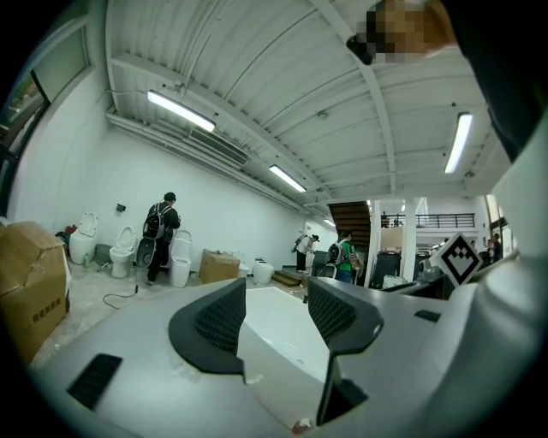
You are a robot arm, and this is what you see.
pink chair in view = NO
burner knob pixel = Not visible
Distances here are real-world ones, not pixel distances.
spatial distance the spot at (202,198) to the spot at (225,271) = 1.7 meters
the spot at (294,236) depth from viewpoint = 5.1 meters
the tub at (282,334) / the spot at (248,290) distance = 0.7 meters
